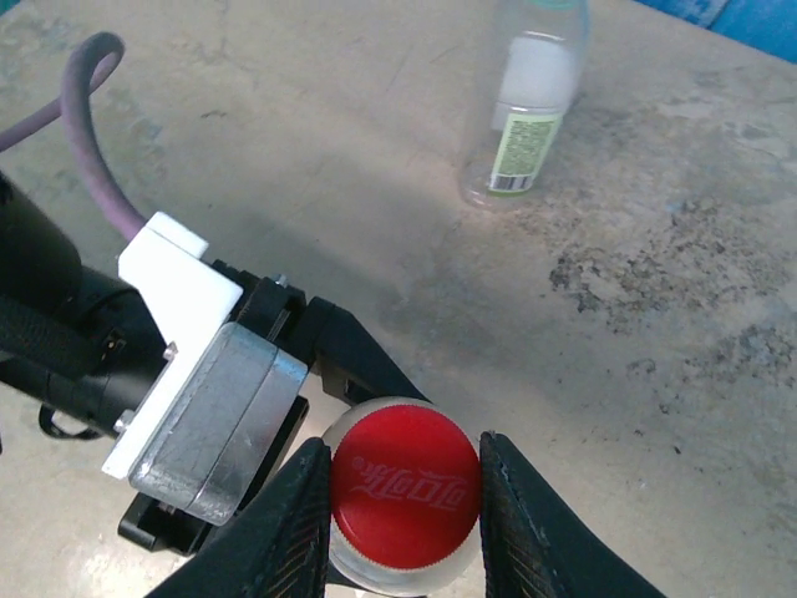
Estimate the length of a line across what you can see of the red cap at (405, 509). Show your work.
Real span ≈ 3.0 cm
Opposite edges: (405, 405), (405, 568)
Apparent span = 568 - 405 = 163 px
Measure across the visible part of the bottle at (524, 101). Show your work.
Real span ≈ 5.5 cm
Opposite edges: (476, 88), (565, 112)
Apparent span = √((565 - 476)² + (112 - 88)²) = 92 px
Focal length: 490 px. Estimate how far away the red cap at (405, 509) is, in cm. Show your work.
Distance = focal length × real span / apparent span = 490 × 3.0 / 163 = 9.0 cm
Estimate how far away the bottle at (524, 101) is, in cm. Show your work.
Distance = focal length × real span / apparent span = 490 × 5.5 / 92 = 29.3 cm
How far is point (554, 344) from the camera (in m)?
0.356
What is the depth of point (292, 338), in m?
0.180
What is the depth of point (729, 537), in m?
0.309
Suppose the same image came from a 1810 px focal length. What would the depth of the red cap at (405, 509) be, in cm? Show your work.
Distance = focal length × real span / apparent span = 1810 × 3.0 / 163 = 33.3 cm
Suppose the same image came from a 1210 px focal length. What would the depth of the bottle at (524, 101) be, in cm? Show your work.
Distance = focal length × real span / apparent span = 1210 × 5.5 / 92 = 72.3 cm
